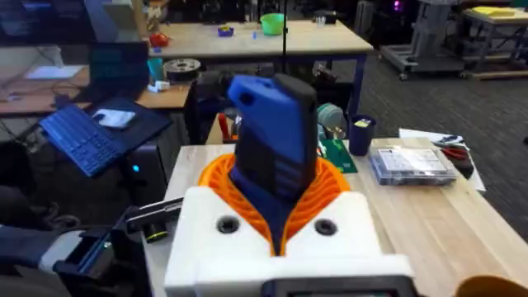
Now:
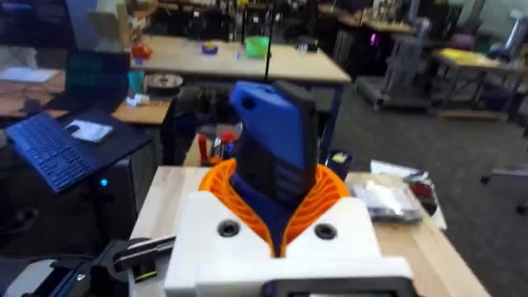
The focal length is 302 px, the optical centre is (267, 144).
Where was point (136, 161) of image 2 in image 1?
[163, 146]
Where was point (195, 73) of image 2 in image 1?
[213, 56]
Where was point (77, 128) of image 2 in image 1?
[103, 116]
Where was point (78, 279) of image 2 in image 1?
[105, 246]
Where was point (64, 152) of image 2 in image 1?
[93, 139]
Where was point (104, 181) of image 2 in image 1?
[136, 168]
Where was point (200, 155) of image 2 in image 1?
[221, 134]
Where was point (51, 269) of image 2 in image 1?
[80, 238]
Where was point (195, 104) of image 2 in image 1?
[216, 87]
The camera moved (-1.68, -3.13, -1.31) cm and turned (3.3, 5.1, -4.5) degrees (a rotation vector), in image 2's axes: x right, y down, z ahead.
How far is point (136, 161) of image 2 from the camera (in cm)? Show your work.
In image 1: (163, 146)
Lens distortion: small
With the camera's turn undone = (163, 146) rotated by (-3.3, -5.1, 4.5) degrees = (131, 154)
Parallax in y = 154 - 161 = -7 px, too small to triangulate
Estimated depth: about 144.5 cm
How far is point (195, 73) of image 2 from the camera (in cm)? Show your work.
In image 1: (213, 56)
Lens distortion: small
With the camera's turn undone = (213, 56) rotated by (-3.3, -5.1, 4.5) degrees = (192, 68)
Parallax in y = 68 - 73 = -5 px, too small to triangulate
Estimated depth: about 205.7 cm
